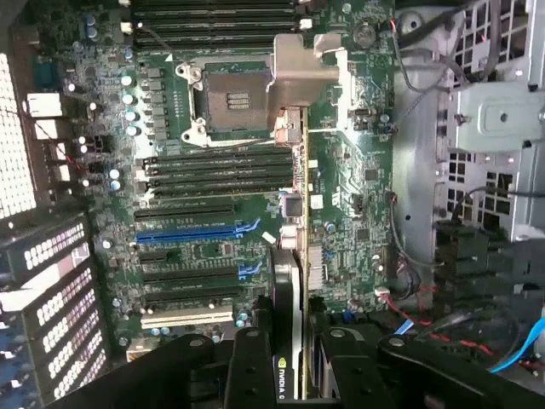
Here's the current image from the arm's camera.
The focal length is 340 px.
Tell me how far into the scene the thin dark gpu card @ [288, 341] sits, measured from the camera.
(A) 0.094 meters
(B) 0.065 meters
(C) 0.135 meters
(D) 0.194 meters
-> C
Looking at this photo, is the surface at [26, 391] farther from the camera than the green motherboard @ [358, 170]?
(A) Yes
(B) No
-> B
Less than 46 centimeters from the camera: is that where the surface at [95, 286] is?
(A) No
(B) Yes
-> B
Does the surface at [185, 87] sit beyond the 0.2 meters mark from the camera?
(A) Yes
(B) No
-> A
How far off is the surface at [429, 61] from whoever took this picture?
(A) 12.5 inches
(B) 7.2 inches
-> A
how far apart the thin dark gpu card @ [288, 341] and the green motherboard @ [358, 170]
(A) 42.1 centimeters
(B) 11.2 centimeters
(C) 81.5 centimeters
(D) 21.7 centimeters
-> D
